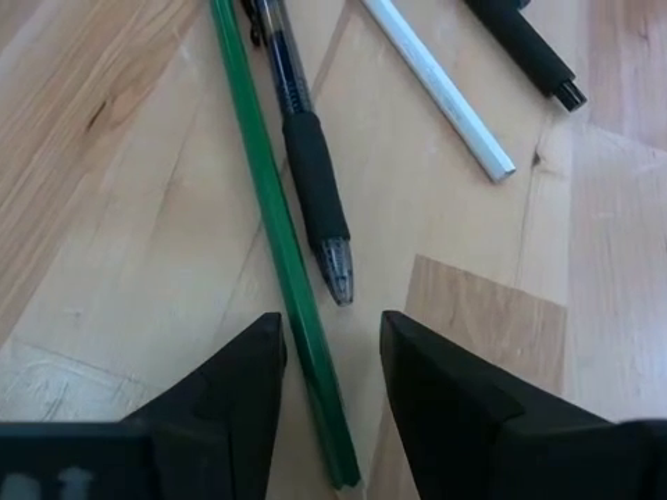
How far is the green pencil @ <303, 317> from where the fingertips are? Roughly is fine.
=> It measures 2 centimetres.
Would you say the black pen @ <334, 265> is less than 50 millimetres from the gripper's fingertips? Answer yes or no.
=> yes
